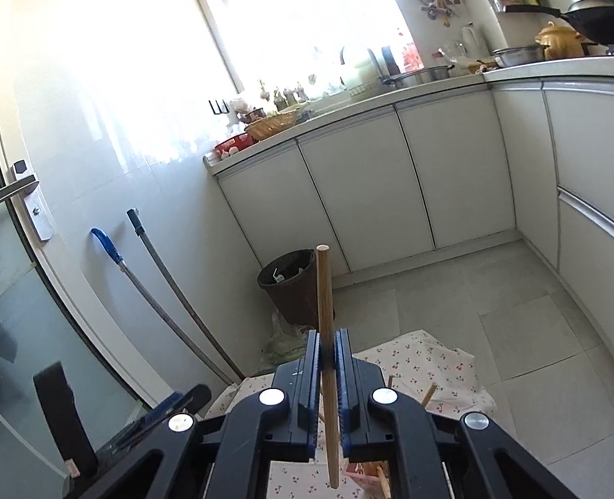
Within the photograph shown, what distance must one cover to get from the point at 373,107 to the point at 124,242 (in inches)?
37.40

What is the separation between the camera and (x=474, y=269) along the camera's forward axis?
1125 millimetres

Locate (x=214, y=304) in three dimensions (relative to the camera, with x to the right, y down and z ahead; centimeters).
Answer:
(-34.1, 19.5, 102.9)

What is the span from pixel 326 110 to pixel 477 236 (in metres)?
1.003

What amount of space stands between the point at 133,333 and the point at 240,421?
0.763 metres

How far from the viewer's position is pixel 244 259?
51.06 inches

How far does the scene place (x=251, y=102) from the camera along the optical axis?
5.204 ft

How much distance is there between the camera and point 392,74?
4.271 ft

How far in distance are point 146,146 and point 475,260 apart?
141.2 centimetres

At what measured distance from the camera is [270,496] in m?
0.398

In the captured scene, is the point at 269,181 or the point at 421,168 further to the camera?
the point at 269,181

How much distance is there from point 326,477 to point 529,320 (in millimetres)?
817

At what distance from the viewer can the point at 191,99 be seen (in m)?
1.186

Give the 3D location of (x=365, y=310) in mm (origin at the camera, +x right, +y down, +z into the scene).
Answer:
(248, 258, 1215)

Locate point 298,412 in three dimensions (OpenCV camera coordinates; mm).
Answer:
(-3, 45, 73)

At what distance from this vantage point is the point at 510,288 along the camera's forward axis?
919 millimetres

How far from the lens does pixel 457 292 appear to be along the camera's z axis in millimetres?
1055

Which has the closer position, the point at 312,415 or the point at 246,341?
the point at 312,415

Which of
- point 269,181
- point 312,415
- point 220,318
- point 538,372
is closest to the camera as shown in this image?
point 312,415

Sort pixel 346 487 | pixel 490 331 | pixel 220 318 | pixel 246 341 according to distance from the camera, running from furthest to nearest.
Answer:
pixel 246 341 → pixel 220 318 → pixel 490 331 → pixel 346 487

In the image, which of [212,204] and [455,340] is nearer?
[455,340]

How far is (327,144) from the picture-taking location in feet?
3.597

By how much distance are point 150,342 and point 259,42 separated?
1.744 meters
